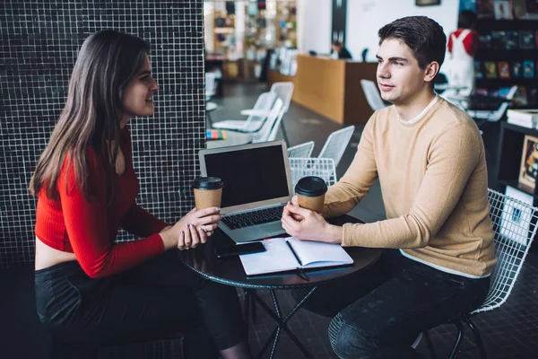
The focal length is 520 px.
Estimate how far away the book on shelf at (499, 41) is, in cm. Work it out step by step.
Endpoints: (498, 30), (498, 49)
True size ~ 28.1 cm
Size in pixels = 49 - 30 = 19 px
Distance = focal length * true size / size in pixels = 520 * 28.1 / 19 = 769.1 cm
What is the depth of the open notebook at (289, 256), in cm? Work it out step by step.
Endpoints: (240, 261), (343, 249)
True size ~ 31.1 cm
Size in pixels = sqrt((343 - 240)**2 + (261 - 249)**2) = 104 px
Distance = focal length * true size / size in pixels = 520 * 31.1 / 104 = 155.5 cm
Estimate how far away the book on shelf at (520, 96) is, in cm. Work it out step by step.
Endpoints: (520, 85), (520, 106)
True size ~ 33.5 cm
Size in pixels = 106 - 85 = 21 px
Distance = focal length * true size / size in pixels = 520 * 33.5 / 21 = 829.5 cm
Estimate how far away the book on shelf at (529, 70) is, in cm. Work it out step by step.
Endpoints: (528, 59), (528, 78)
True size ~ 30.1 cm
Size in pixels = 78 - 59 = 19 px
Distance = focal length * true size / size in pixels = 520 * 30.1 / 19 = 823.8 cm
